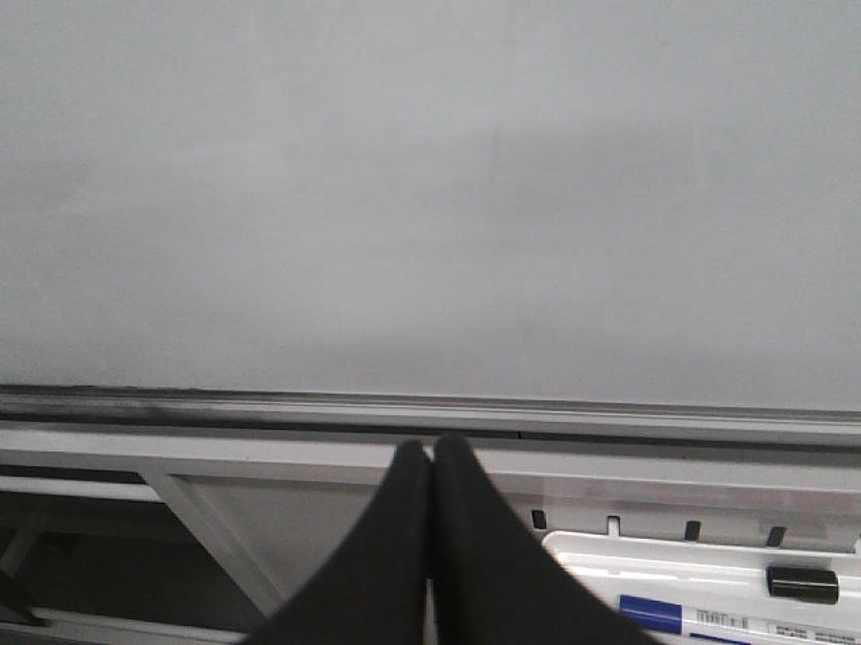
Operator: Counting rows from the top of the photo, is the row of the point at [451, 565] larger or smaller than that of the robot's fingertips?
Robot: larger
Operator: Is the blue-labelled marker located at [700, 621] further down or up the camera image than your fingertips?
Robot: down
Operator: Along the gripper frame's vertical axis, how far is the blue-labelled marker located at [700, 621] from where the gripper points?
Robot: down by 7.6 in
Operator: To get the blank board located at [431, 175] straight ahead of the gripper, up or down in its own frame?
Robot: up
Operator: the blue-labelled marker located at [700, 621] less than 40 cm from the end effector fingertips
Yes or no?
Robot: yes
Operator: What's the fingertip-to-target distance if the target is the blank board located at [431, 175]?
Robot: approx. 4.6 in
